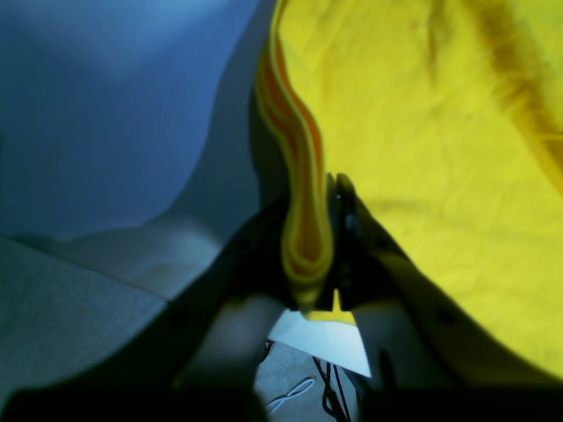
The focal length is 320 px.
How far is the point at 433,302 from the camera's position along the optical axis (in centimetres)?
6.3

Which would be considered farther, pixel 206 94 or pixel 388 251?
pixel 206 94

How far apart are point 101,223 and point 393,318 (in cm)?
9.3

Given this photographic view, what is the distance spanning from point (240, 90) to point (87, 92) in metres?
0.045

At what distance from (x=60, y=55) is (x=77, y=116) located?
0.017 m

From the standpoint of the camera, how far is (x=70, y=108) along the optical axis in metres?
0.100

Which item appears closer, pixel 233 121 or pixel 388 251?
pixel 388 251

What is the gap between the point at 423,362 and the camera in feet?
0.180

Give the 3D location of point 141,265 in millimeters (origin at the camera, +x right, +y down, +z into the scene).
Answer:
(-48, 19, 115)

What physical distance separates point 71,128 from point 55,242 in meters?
0.036

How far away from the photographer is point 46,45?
0.315ft

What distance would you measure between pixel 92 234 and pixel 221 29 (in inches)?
3.08

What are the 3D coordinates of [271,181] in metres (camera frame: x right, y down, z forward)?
(-0.003, -0.011, 0.122)

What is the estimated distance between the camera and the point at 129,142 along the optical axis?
10.6 centimetres

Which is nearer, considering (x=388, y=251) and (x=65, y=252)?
(x=388, y=251)

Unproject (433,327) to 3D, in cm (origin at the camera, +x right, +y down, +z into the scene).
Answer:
(2.9, 2.2, 5.7)

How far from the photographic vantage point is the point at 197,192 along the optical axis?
11.5cm

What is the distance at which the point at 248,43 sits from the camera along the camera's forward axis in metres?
0.110

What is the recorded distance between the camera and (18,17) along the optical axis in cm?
9.4

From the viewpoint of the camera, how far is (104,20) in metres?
0.098

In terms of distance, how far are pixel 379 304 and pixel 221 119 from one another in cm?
7.9
